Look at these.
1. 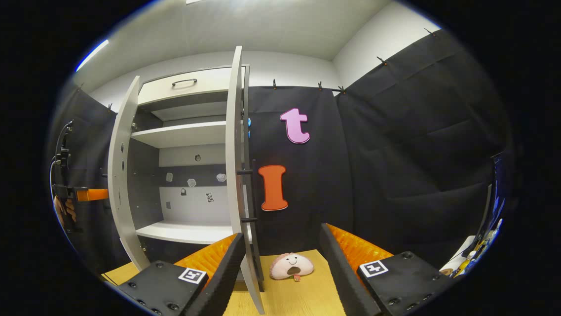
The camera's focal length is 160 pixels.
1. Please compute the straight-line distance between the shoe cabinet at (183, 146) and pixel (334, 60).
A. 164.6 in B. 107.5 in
B
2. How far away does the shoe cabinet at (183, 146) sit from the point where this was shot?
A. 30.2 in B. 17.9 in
A
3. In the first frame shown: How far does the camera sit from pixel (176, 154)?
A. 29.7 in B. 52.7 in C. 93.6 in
A
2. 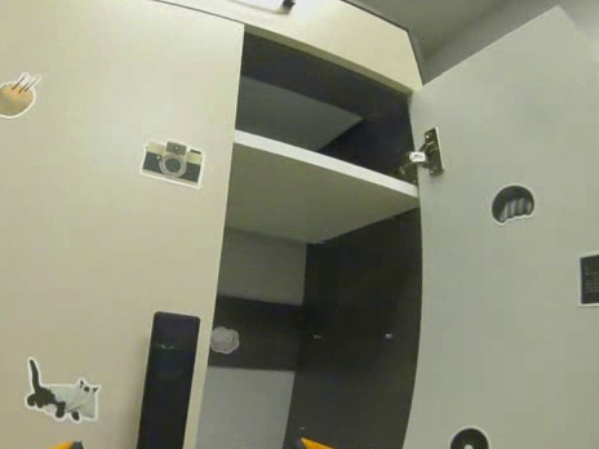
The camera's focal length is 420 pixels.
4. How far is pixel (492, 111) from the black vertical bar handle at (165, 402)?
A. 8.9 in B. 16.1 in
B
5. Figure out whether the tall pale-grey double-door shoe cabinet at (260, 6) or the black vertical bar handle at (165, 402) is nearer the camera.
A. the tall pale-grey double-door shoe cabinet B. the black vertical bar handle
B
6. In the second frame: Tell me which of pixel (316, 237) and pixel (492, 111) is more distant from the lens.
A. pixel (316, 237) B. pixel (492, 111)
A
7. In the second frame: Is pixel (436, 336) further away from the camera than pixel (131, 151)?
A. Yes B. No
A
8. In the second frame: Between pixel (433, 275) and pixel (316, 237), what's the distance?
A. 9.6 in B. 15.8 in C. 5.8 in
A
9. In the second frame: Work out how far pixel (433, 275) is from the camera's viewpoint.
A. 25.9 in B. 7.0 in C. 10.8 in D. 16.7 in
D
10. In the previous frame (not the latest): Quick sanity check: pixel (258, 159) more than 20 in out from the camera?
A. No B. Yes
B
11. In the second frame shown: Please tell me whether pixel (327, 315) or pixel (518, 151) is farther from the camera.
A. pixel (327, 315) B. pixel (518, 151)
A
